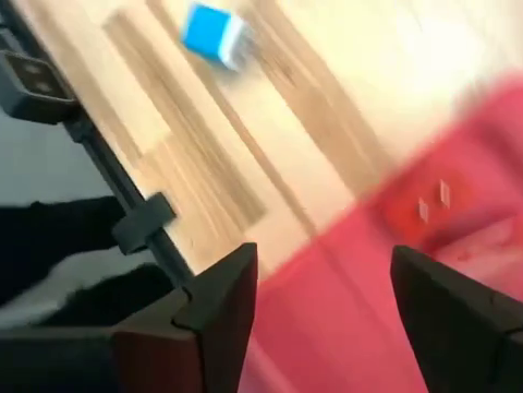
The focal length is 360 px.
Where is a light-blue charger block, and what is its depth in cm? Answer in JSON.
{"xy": [216, 33], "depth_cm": 24.5}
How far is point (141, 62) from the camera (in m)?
0.294
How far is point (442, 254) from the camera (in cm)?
24.9
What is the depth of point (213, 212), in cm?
28.7
